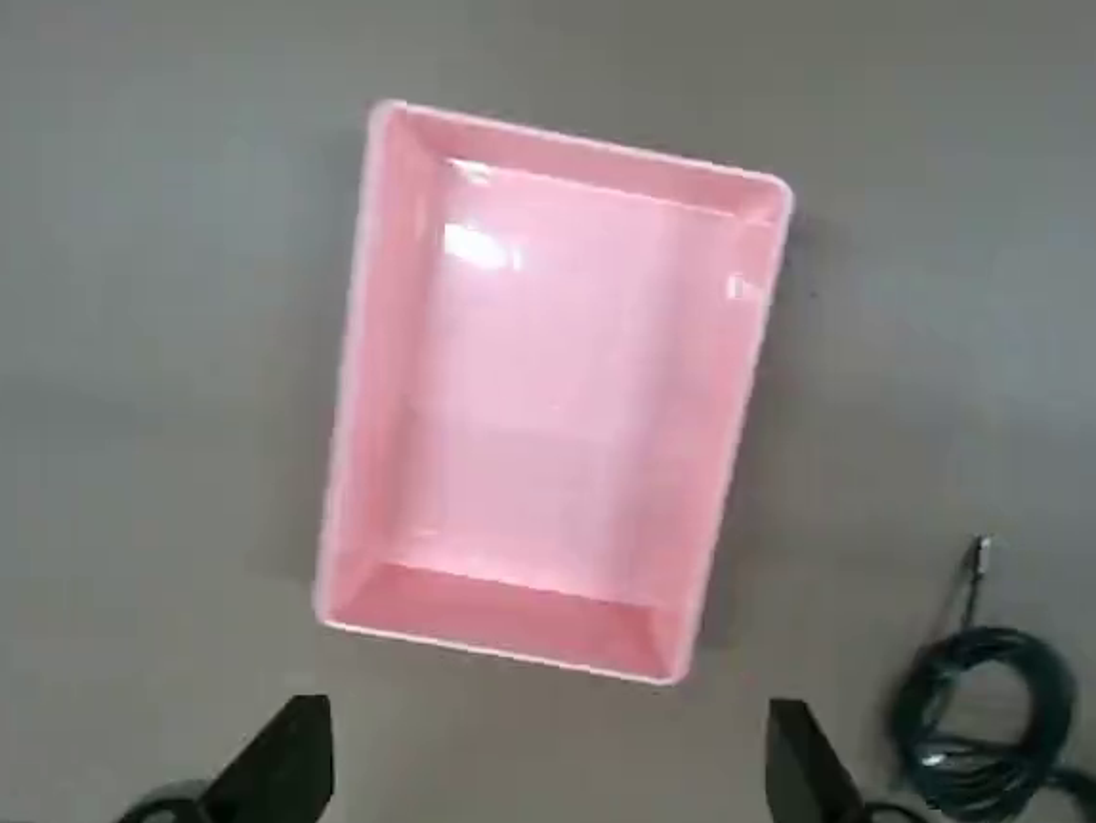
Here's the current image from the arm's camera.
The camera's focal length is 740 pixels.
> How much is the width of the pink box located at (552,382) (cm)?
24.9 cm
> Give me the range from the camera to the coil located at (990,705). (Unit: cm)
58.5 cm
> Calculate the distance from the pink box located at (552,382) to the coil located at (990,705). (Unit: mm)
429 mm
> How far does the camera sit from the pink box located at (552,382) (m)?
0.531 m
